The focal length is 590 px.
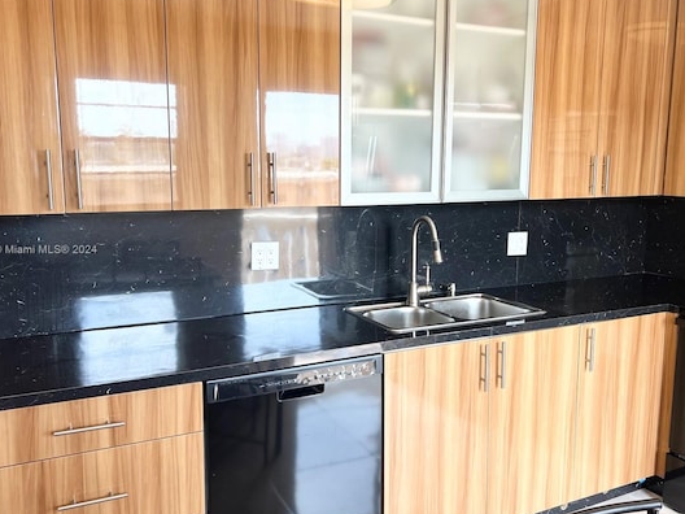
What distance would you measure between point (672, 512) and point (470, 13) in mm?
2292

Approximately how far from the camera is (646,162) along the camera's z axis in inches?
110

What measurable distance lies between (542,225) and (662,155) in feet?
2.12

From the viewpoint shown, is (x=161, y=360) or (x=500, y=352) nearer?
(x=161, y=360)

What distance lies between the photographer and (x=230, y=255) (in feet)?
7.58

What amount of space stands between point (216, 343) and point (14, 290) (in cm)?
71

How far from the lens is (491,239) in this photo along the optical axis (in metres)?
2.82

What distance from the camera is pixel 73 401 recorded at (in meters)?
1.57

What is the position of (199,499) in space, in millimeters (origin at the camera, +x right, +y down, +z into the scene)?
(-421, 710, 1748)

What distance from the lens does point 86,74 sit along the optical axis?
176cm

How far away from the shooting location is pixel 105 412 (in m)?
1.61

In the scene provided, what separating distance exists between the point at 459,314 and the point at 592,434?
73 cm

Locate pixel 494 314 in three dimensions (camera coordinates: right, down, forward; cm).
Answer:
(66, 25, 257)

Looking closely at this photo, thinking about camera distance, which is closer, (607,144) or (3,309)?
(3,309)

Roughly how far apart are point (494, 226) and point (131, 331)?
169 cm

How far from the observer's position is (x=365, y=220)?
2531mm

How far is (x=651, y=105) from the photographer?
2776 millimetres

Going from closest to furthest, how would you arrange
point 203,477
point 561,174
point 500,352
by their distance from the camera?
1. point 203,477
2. point 500,352
3. point 561,174

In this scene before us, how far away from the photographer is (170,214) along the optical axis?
2.20 metres

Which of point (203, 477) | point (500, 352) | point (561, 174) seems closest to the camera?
point (203, 477)

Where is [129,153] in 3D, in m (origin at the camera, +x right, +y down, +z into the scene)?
(-0.67, -0.32, 1.85)

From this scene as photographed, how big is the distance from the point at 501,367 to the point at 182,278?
124 cm

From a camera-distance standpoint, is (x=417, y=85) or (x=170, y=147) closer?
(x=170, y=147)
